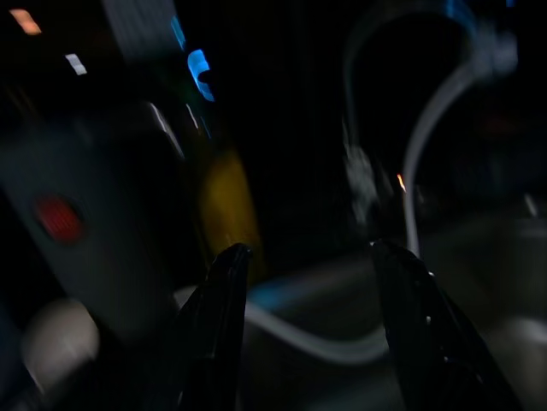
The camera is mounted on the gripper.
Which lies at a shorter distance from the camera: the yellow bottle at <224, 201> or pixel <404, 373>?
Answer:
pixel <404, 373>
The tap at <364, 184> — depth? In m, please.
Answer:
0.445 m
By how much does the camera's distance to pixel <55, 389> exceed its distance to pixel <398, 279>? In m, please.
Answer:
0.204 m
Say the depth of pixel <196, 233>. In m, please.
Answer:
0.424 m
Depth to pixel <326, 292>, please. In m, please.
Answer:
0.430 m
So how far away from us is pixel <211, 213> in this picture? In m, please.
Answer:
0.424 m
